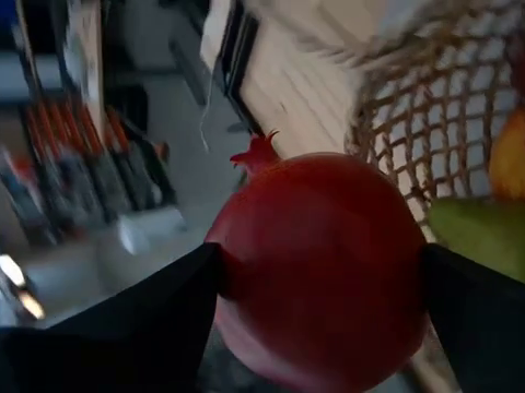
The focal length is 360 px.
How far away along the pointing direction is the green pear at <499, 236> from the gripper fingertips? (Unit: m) I'd say 0.127 m.
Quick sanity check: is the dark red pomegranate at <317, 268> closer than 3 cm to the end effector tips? Yep
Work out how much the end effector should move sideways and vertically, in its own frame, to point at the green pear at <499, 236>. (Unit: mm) Move the gripper 134 mm to the right and 53 mm down.
